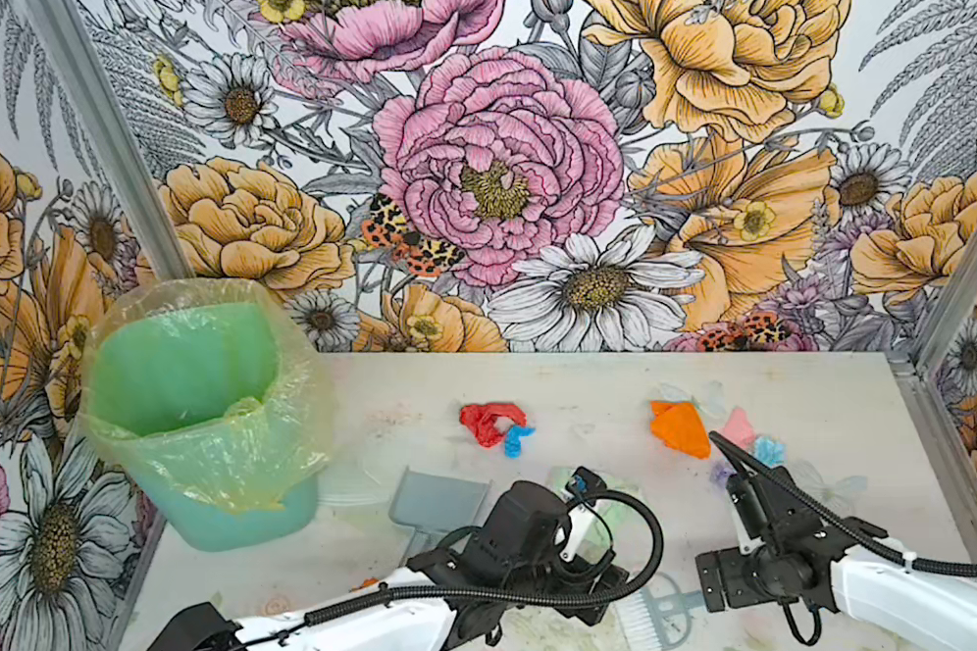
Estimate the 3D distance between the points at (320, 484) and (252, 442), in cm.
26.1
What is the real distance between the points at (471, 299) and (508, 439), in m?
0.235
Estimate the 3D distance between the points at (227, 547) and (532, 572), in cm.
49.8
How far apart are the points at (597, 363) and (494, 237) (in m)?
0.281
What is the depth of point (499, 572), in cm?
66.7
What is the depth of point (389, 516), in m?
1.010
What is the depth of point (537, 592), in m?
0.736
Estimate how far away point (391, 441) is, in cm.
112.7
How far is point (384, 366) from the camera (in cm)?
124.3
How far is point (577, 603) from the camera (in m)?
0.768
